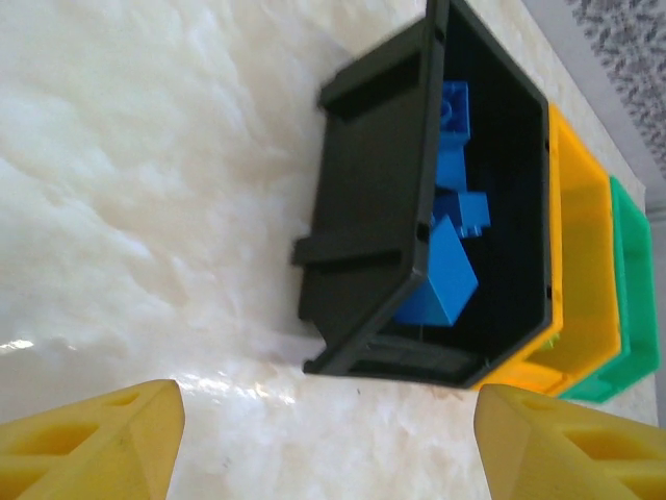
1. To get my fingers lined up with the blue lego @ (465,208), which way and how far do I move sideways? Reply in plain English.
The TCP must translate sideways to align with the blue lego @ (465,208), by 7.5 centimetres right.
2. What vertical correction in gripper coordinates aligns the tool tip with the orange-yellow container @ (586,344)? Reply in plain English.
In the gripper's frame, the vertical correction needed to align with the orange-yellow container @ (586,344) is 11.9 centimetres down.
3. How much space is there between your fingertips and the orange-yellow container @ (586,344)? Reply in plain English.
Distance from the claw tips to the orange-yellow container @ (586,344) is estimated at 28.2 centimetres.
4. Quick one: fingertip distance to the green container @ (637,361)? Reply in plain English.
The straight-line distance between the gripper tips and the green container @ (637,361) is 40.3 centimetres.
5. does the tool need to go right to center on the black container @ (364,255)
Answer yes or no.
Yes
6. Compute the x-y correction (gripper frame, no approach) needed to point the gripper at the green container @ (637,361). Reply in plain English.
Aligning the claw with the green container @ (637,361) in the tool frame takes 28.3 centimetres right and 18.0 centimetres down.
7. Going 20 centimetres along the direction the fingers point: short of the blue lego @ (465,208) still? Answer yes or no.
No
